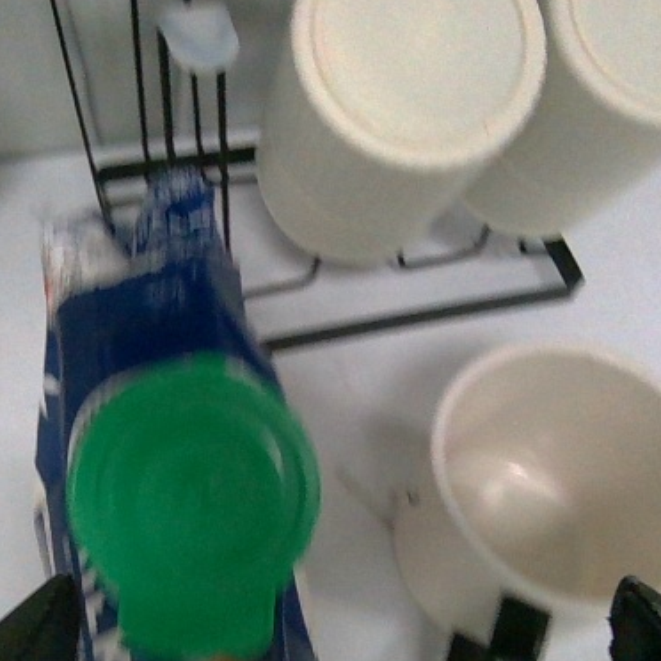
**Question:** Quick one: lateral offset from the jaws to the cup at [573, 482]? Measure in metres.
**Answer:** 0.118 m right

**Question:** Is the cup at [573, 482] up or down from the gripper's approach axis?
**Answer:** down

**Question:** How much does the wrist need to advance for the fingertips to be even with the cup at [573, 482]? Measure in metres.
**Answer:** 0.165 m

